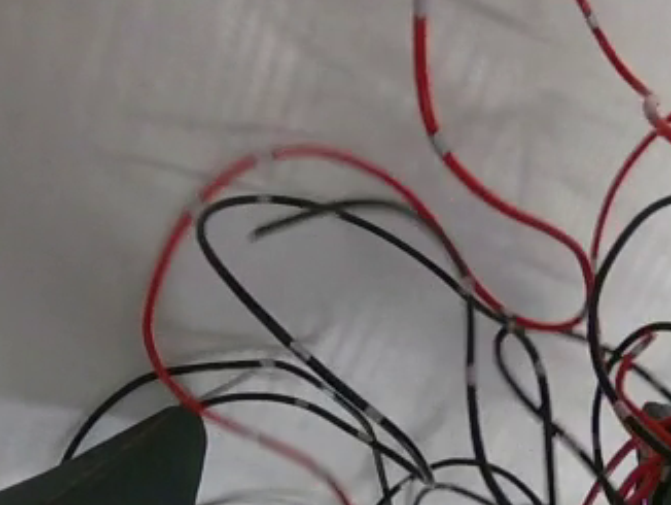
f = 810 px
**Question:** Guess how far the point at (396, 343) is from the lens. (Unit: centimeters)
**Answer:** 15.6

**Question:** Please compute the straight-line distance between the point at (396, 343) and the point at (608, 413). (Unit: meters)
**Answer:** 0.057

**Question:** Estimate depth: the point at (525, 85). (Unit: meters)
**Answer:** 0.144

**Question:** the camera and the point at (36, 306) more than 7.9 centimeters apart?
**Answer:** yes

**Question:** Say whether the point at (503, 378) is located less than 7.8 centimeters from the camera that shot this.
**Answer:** no

